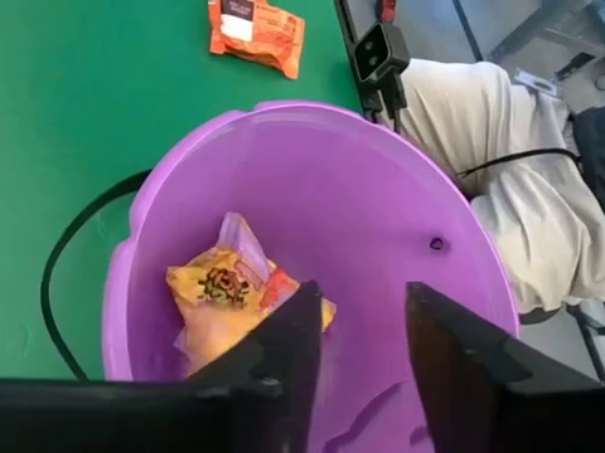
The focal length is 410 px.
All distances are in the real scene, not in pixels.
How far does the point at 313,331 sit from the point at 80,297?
0.641ft

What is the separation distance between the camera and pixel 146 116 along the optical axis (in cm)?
29.1

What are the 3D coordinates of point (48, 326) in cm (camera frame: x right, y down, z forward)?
(-13.6, 5.4, 21.9)

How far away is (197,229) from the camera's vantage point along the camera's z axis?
9.08 inches

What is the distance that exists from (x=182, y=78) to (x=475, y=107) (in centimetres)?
59.1

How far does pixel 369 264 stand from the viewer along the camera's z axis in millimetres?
256

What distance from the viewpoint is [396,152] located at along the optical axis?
0.202 meters

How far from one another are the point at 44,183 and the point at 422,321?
243 millimetres

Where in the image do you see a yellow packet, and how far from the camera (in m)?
(228,283), 0.241 m

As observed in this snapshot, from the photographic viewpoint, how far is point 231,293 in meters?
0.242

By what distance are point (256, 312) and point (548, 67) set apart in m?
2.683

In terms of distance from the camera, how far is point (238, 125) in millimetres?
159

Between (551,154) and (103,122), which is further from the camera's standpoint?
(551,154)

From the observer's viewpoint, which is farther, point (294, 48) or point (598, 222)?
point (598, 222)

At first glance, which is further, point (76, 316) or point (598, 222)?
point (598, 222)

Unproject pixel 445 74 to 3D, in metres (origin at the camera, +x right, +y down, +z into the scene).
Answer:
(0.261, -0.277, 0.737)

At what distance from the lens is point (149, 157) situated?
28.0cm

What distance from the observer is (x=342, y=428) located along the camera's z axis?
0.237 m
